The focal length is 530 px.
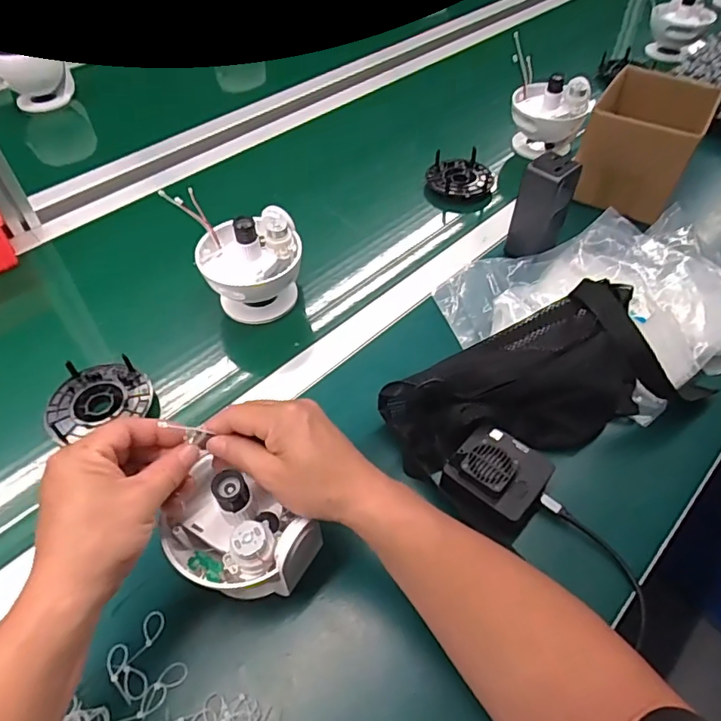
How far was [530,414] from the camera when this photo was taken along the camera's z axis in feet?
1.651

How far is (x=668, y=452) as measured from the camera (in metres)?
0.507

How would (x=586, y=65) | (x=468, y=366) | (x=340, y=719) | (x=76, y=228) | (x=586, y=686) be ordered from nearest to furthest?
(x=586, y=686)
(x=340, y=719)
(x=468, y=366)
(x=76, y=228)
(x=586, y=65)

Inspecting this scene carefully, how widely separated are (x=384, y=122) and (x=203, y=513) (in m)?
0.778

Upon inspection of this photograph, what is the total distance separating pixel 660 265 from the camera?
0.615m

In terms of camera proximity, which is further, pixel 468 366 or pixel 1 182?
pixel 1 182

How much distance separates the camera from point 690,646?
1161 millimetres

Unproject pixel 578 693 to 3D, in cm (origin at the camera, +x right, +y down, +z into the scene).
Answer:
(13.1, 20.0, 31.8)

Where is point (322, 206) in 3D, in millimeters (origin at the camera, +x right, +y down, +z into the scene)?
(-58, -234, 805)

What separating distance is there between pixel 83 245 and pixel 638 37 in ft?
3.549

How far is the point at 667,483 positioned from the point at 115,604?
49.2 centimetres

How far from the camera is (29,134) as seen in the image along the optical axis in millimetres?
998

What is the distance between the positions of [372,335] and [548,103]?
47.1 cm

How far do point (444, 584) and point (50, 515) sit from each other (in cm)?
25.2

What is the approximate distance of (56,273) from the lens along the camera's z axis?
31.03 inches

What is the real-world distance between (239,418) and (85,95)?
0.933 m

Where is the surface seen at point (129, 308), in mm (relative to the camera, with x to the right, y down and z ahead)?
(-389, -87, 891)

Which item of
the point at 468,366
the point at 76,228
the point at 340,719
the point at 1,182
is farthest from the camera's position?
the point at 76,228

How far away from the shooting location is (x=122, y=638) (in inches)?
16.19

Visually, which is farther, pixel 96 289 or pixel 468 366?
pixel 96 289

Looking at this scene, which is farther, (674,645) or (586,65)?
(674,645)

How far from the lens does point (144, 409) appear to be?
547 millimetres

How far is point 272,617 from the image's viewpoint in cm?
42.5
